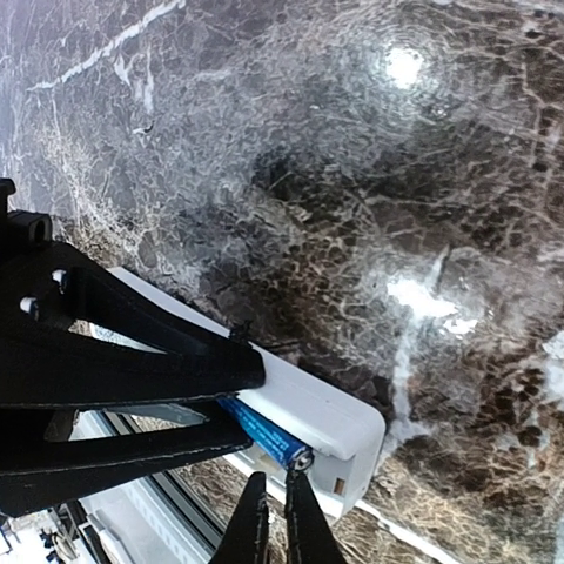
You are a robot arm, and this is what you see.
Centering the claw on the blue battery located at [284, 449] means moving it 0.2 cm right and 0.7 cm up.
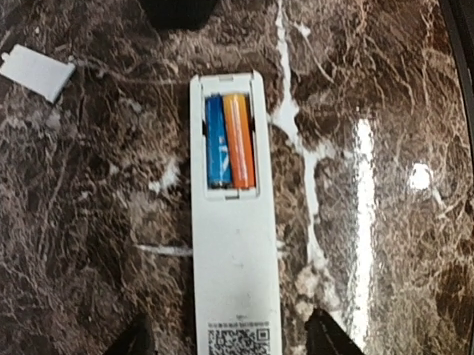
Centering the claw on the blue battery located at [219, 174] means moving it 0.5 cm left and 1.5 cm up.
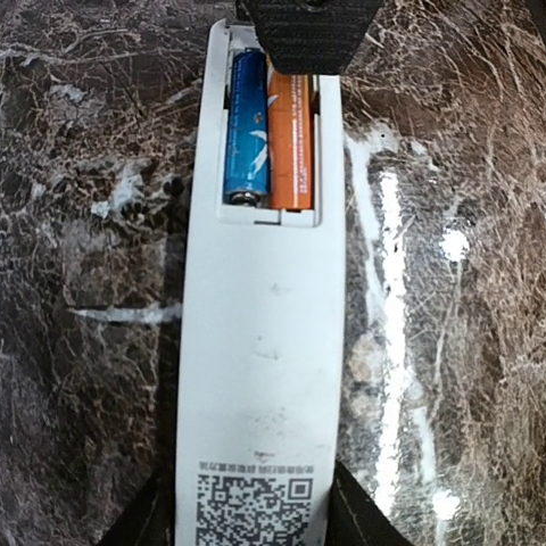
Centering the claw on the orange battery located at [289, 91] means moving it 1.0 cm right and 9.2 cm up.
